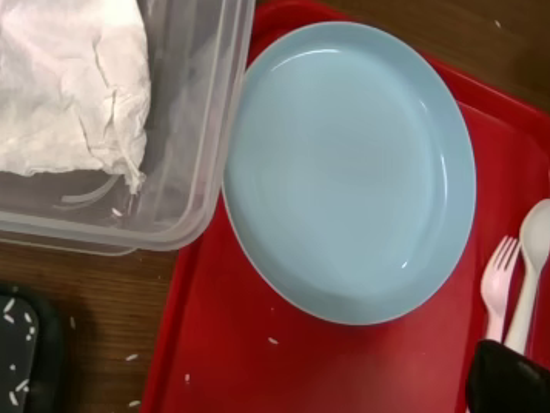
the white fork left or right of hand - Right
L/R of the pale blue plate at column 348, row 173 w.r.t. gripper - Right
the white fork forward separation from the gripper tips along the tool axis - 225 mm
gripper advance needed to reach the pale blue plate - 223 mm
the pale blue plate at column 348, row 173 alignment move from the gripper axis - Right by 77 mm, down by 60 mm
